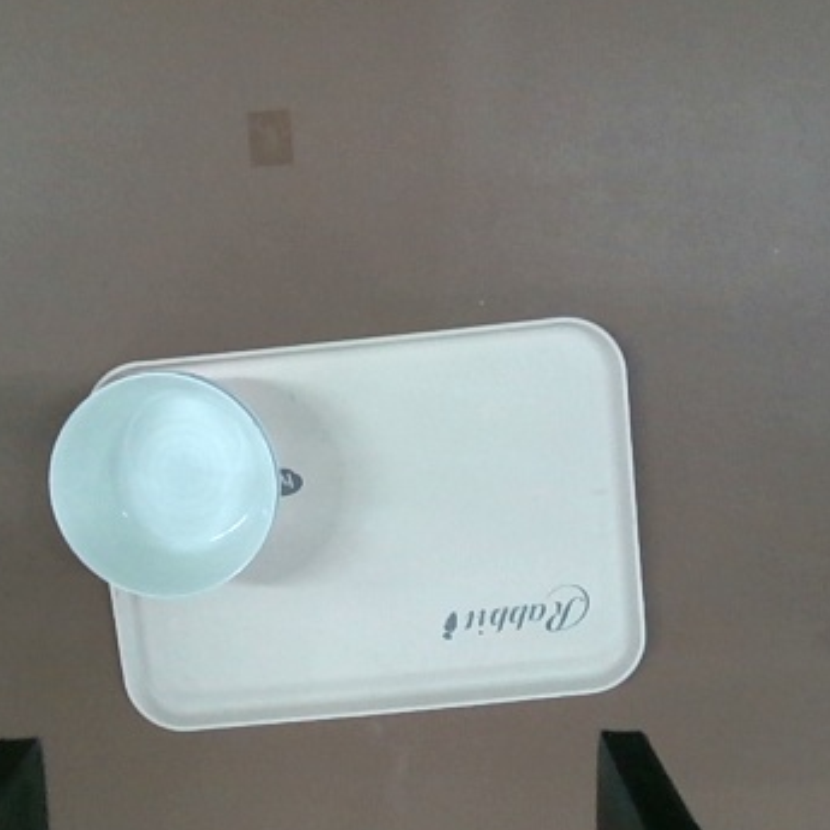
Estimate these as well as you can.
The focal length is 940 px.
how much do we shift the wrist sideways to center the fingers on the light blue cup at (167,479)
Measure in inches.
4.4 in to the left
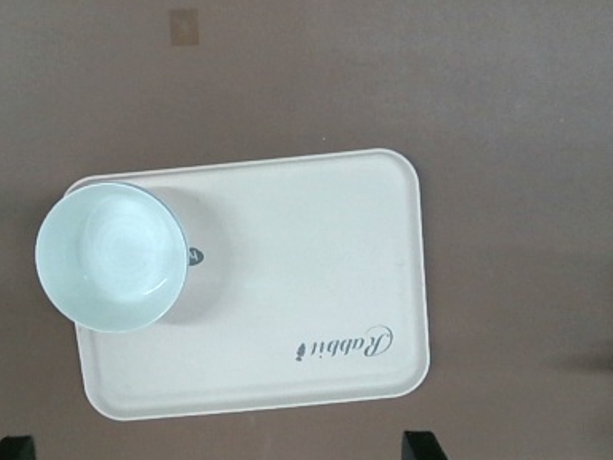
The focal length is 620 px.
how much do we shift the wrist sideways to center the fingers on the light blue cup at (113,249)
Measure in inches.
4.5 in to the left
